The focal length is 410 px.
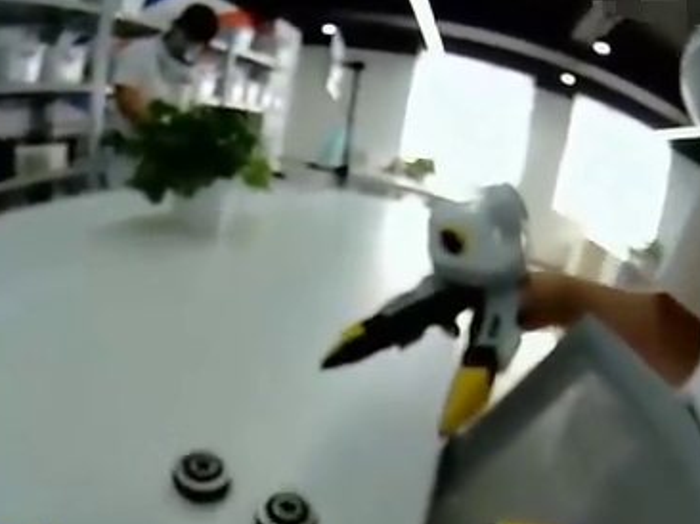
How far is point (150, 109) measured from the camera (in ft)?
2.580

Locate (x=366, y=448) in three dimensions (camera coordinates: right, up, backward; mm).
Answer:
(19, -165, -338)

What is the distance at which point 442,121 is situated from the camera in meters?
5.068

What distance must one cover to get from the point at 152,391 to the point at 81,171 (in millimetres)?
2553

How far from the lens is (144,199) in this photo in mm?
1141

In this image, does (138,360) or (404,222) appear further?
(404,222)

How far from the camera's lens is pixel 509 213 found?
0.959 ft

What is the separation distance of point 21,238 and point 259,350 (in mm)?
661

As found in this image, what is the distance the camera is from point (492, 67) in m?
4.744

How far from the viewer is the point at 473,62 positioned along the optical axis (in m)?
4.807

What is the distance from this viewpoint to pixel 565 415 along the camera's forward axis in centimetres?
27.6

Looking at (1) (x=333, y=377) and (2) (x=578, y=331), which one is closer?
(2) (x=578, y=331)

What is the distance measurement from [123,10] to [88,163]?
1116 mm

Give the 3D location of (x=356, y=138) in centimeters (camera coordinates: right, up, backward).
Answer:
(14.3, 167.9, -538.3)

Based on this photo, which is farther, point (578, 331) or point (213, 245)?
point (213, 245)

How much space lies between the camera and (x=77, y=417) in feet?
0.906

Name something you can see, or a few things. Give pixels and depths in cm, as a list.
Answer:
- potted plant (192,152): 78.3 cm

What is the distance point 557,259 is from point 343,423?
5326 millimetres
